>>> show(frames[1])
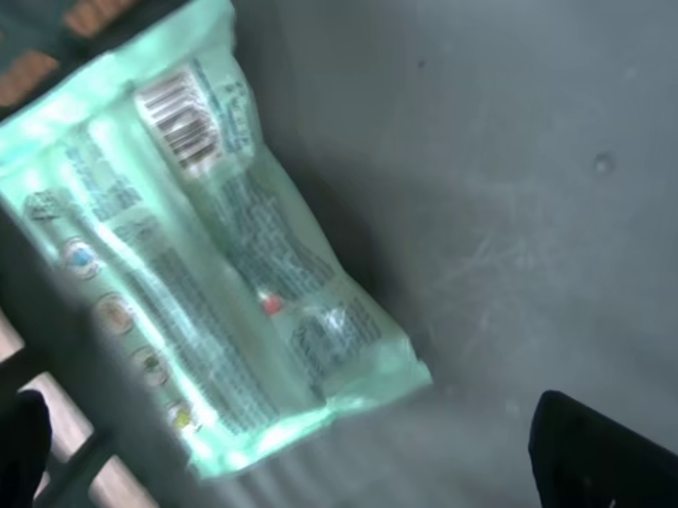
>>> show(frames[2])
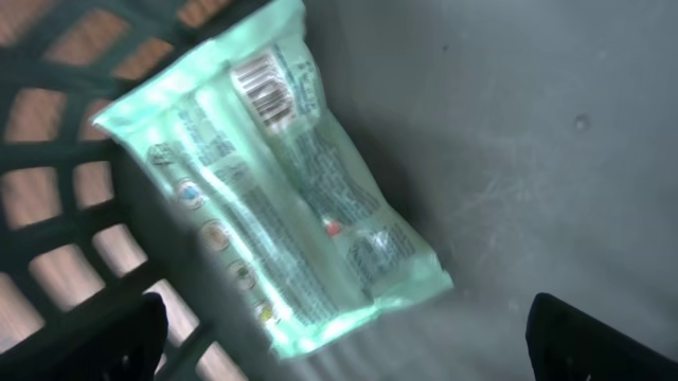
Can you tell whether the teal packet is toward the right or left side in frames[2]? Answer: left
